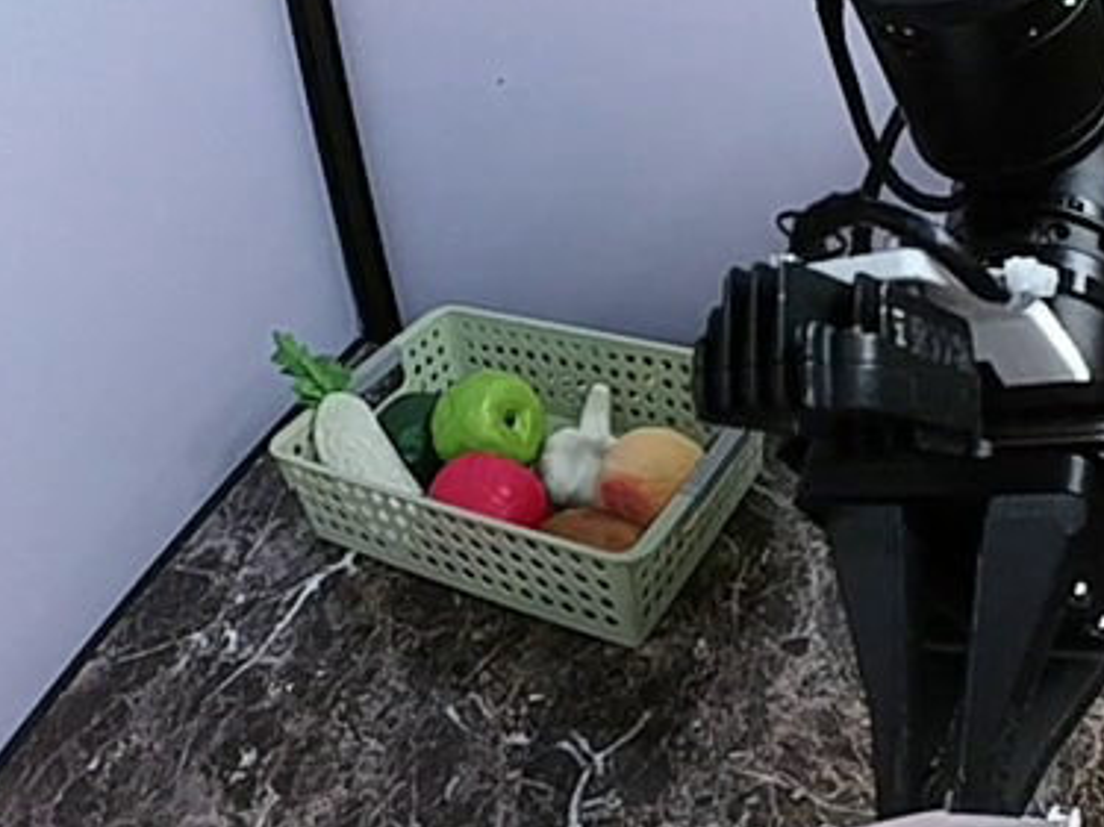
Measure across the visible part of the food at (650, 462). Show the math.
Real size ≈ 6.1 cm
Opposite edges: (620, 515), (668, 431)
Size in pixels = √((668 - 620)² + (515 - 431)²) = 97 px
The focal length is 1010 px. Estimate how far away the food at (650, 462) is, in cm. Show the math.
Depth = focal length × real size / size in pixels = 1010 × 6.1 / 97 = 63.5 cm
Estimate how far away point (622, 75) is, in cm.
79.5
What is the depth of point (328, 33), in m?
0.823
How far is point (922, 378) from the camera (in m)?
0.160
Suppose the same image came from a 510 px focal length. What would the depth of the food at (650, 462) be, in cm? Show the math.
Depth = focal length × real size / size in pixels = 510 × 6.1 / 97 = 32.1 cm
